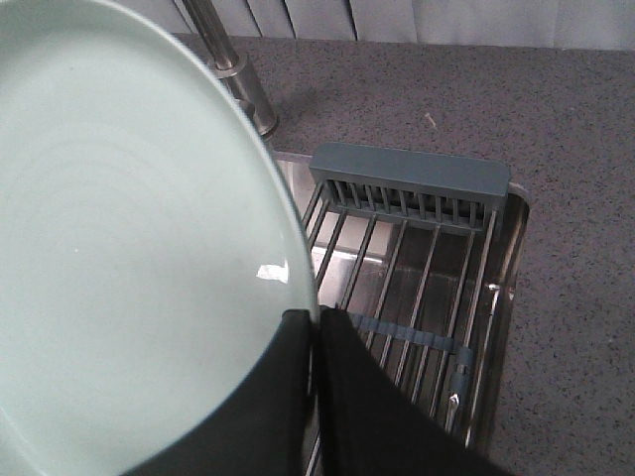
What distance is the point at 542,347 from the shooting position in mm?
361

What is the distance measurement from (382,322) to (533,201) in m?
0.168

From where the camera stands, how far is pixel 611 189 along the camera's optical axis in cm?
41.3

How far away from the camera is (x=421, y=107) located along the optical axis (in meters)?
0.516

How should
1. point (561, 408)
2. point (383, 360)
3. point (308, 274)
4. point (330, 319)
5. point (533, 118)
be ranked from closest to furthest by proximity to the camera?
point (330, 319) < point (308, 274) < point (561, 408) < point (383, 360) < point (533, 118)

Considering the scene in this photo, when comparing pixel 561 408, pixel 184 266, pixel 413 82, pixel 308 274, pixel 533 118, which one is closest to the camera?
pixel 308 274

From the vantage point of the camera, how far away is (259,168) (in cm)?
15.1

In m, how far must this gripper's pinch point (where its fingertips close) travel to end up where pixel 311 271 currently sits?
0.025

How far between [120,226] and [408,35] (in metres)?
0.482

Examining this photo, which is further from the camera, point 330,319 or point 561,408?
point 561,408

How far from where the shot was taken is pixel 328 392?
3.49 inches

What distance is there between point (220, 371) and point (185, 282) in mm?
32

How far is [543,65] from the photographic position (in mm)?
504

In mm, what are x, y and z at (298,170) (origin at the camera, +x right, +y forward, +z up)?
(-20, 526, 57)

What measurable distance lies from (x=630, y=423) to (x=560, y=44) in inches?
14.56

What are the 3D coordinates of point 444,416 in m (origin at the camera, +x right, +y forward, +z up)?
(0.096, 0.373, -0.146)

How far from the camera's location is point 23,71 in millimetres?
173

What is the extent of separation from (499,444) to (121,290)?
0.921 feet

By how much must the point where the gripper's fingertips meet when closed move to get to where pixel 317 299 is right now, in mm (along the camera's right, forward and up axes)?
(0, 15, 9)

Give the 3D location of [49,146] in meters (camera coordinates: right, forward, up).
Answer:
(-0.096, 0.178, 0.028)

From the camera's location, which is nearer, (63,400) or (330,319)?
(330,319)

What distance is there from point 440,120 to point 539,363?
254mm

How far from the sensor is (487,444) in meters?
0.338

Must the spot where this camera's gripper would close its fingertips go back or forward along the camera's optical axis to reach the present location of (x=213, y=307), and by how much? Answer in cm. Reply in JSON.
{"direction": "forward", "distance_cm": 4.1}

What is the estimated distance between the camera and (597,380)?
0.340 meters

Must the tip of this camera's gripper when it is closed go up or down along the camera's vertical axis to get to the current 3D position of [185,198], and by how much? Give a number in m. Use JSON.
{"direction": "up", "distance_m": 0.038}

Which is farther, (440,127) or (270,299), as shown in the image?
(440,127)
